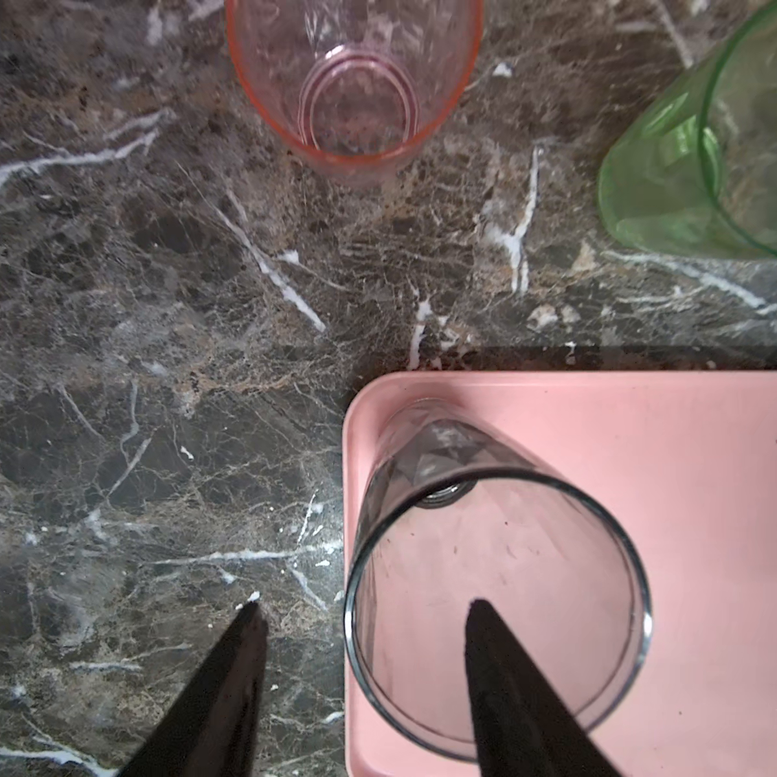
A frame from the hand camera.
Suppose a fan blew on the tall green tumbler seen at (700, 208) from the side that faces the centre of the picture. Which way would it get pushed, right or left?
1) right
2) left
1)
Which side of centre would the tall green tumbler seen at (700, 208) appear on in a copy of this photo wrongly mirrored left-to-right once, left or right?
1) right
2) left
2)
